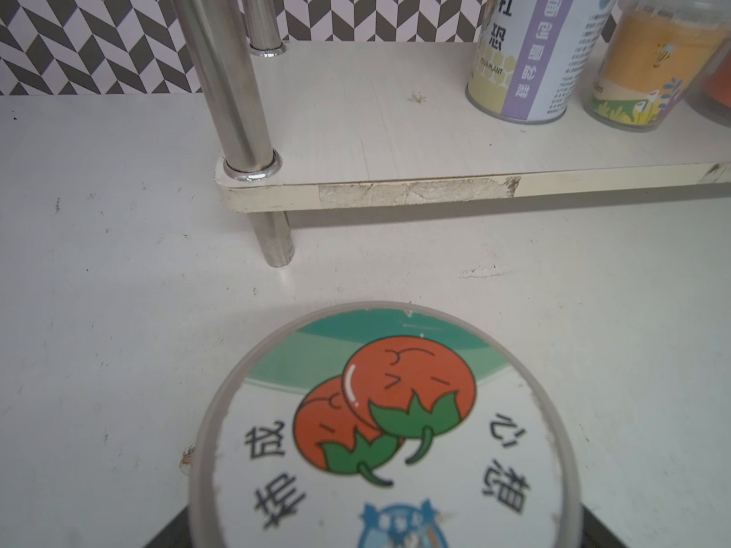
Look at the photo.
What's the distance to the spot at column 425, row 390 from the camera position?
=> The spot at column 425, row 390 sits about 3.1 inches away.
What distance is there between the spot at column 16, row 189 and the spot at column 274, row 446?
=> ~13.4 inches
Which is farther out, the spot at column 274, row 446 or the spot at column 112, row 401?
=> The spot at column 112, row 401 lies farther out.
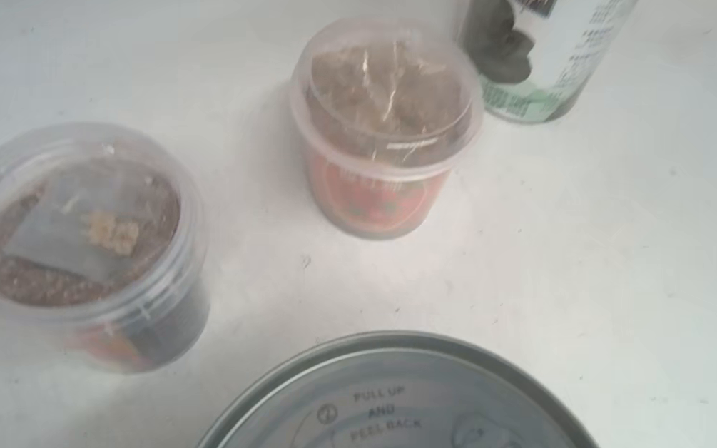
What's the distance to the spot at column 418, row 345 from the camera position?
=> The spot at column 418, row 345 sits about 3.8 inches away.
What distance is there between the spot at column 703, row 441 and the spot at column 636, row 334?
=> ~2.0 inches
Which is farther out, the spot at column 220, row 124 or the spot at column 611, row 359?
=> The spot at column 220, row 124 lies farther out.
